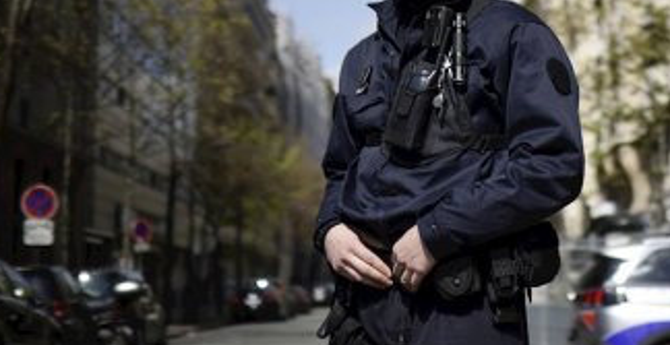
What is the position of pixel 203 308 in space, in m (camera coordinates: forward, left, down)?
(64.67, 5.09, 5.31)

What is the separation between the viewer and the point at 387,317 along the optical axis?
11.5 feet

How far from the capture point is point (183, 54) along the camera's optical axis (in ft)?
148

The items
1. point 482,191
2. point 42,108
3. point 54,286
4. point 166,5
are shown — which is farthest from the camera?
point 42,108

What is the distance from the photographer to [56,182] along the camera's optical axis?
170ft

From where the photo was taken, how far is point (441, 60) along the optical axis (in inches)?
142

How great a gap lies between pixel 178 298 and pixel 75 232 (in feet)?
48.2

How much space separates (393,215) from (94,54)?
33192mm

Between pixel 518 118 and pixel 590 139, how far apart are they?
154 ft

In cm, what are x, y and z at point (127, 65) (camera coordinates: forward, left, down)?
(4388, 546, -284)

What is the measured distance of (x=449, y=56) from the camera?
11.8 ft

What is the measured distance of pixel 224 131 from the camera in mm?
51132

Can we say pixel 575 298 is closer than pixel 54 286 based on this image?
Yes

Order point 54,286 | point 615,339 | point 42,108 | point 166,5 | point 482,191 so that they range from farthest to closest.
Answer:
1. point 42,108
2. point 166,5
3. point 54,286
4. point 615,339
5. point 482,191

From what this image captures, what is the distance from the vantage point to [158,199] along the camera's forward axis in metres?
77.3

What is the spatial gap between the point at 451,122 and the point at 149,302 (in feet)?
88.5

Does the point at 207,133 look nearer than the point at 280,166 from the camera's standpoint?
Yes

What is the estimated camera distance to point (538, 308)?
79.3ft

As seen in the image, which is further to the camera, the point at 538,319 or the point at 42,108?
the point at 42,108

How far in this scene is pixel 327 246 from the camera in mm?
3660

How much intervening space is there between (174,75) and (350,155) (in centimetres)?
4219

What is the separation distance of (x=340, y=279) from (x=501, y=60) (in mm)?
610

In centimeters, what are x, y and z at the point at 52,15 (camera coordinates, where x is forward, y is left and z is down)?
(3570, 602, -337)
